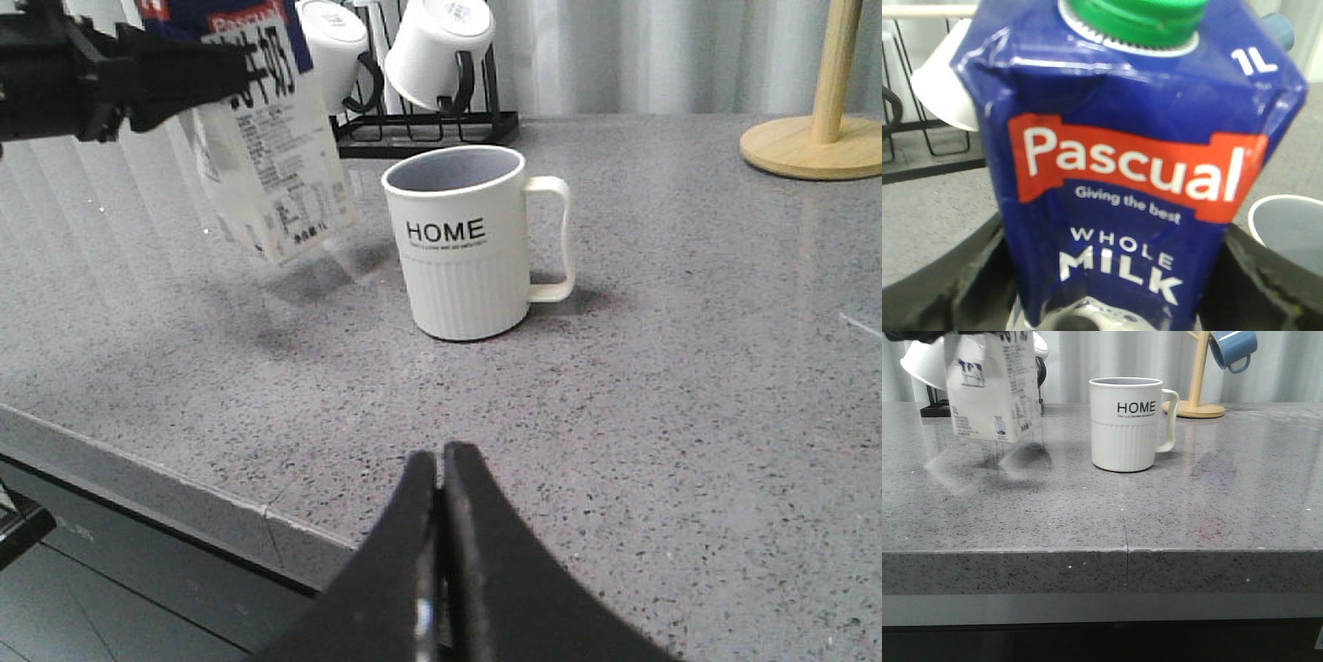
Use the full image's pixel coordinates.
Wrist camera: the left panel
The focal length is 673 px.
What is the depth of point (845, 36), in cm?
46.3
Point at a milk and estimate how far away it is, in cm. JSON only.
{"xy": [269, 166], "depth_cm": 41.9}
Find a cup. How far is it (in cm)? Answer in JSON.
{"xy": [463, 240], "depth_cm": 34.8}
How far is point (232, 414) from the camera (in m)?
0.37
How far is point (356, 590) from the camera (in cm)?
7.4
